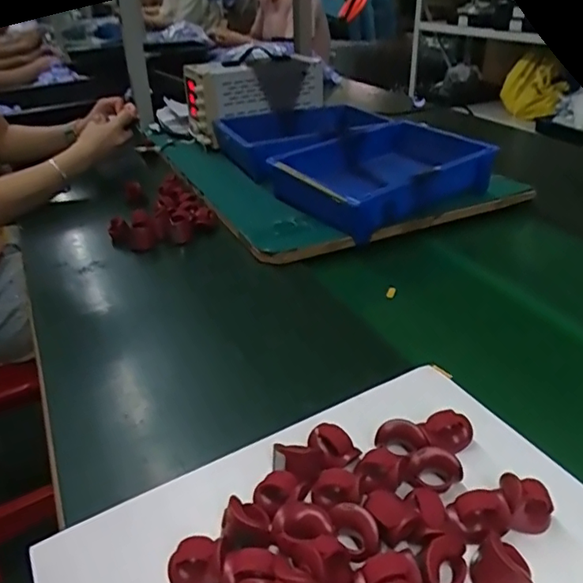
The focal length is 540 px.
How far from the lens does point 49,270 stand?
28.49 inches

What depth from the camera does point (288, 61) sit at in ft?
3.579

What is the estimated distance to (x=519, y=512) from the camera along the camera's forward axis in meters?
0.364

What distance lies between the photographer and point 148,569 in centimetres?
43.5

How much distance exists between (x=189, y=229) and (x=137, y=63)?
1.697 ft

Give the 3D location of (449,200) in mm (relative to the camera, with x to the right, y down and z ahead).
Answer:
(238, -138, 822)

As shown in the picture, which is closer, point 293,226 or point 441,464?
point 441,464

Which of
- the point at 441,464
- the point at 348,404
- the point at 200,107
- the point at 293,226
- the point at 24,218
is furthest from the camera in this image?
the point at 200,107

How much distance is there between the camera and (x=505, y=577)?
0.333 m

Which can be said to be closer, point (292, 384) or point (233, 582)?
point (233, 582)

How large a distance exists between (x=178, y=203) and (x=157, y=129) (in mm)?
472

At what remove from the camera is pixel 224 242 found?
771 mm

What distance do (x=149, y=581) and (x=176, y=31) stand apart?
2.174m

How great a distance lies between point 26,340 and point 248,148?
20.45 inches

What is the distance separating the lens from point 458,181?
2.683 ft

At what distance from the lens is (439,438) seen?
1.418 ft

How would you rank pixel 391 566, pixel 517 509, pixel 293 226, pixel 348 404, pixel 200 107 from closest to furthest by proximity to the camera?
pixel 391 566 → pixel 517 509 → pixel 348 404 → pixel 293 226 → pixel 200 107

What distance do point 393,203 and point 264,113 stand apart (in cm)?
44.0

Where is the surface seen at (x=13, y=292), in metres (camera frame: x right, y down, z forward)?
(-0.459, 0.002, 0.901)

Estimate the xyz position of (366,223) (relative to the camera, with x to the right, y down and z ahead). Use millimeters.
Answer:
(100, -91, 723)

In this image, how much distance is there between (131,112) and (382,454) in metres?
0.887

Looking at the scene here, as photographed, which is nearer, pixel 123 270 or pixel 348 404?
pixel 348 404

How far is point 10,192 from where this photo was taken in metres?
0.934
